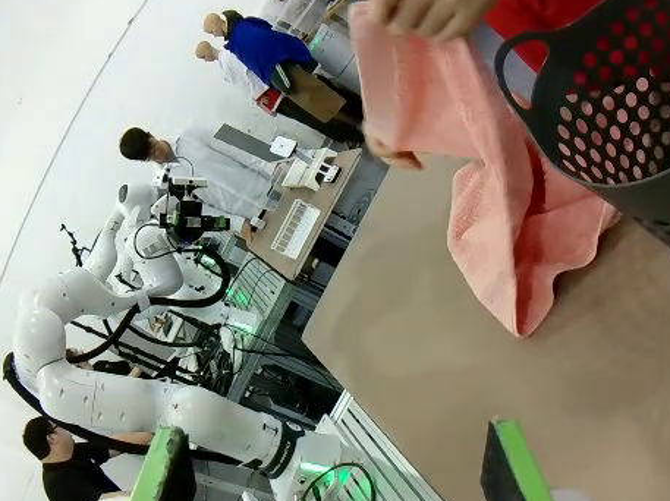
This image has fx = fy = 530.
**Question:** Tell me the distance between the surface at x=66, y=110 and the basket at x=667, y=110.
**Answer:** 4.05 meters.

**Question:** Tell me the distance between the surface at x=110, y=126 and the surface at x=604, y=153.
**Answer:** 3.94 meters.

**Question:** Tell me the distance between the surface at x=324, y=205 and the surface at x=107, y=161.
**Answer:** 2.45 meters.

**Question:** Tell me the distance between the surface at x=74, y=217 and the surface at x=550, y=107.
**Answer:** 4.06 meters.

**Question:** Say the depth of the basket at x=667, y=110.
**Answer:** 0.46 meters.

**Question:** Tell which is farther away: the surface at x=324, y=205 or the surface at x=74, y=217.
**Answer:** The surface at x=74, y=217.

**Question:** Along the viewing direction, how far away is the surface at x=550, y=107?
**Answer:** 0.44 meters.

